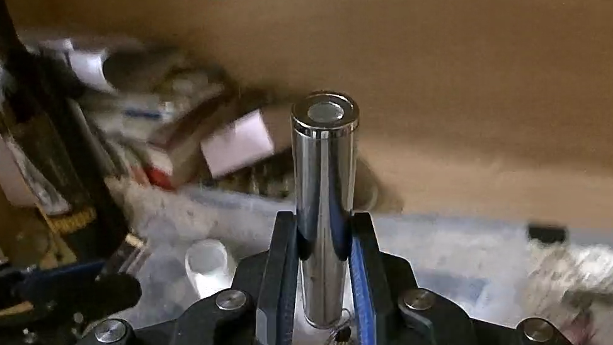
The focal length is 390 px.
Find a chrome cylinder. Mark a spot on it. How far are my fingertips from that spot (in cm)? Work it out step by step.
Where the fingertips would meet: at (322, 239), depth ≈ 12.9 cm
Chrome cylinder: at (324, 192), depth ≈ 10.0 cm
Ahead = object depth - fingertip depth = 10.0 - 12.9 = -2.9 cm
Right of the fingertips ≈ 0.0 cm
Down from the fingertips ≈ -2.1 cm
Total distance = √(ahead² + right² + down²) = √((-2.9)² + 0.0² + (-2.1)²) = 3.6 cm
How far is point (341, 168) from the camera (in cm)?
9.7
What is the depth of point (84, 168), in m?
0.307
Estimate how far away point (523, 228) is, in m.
0.290
